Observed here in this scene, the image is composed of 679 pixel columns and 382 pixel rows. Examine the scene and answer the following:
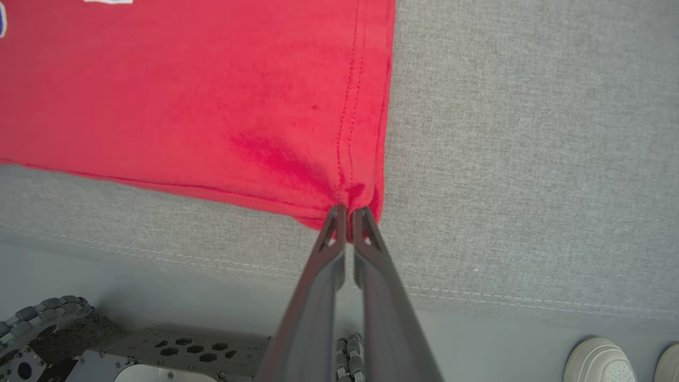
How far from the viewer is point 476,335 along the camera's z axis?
0.523 ft

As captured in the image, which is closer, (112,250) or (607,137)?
(607,137)

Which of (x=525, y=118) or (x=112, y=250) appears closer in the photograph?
(x=525, y=118)

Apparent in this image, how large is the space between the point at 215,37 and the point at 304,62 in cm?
5.5

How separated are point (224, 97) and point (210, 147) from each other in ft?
0.097

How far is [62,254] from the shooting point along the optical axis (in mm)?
177

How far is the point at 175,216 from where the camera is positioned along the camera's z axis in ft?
0.536

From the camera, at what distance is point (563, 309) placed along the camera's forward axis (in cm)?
15.4

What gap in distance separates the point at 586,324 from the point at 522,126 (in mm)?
128

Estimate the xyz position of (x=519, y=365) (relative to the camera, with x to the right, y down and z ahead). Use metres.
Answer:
(0.113, 0.111, 0.159)

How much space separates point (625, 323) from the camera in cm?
14.9

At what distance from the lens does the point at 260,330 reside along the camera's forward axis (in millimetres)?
171

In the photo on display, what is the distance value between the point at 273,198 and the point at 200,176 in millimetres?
46

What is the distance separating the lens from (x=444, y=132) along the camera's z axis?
0.498ft

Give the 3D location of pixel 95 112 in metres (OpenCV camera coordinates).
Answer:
(-0.149, -0.047, 0.155)

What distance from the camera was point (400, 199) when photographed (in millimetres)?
154

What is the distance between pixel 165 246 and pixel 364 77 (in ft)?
0.534

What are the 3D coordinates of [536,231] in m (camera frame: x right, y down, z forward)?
(0.117, 0.025, 0.153)

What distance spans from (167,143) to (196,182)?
0.094 ft

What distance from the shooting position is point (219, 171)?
0.498 ft
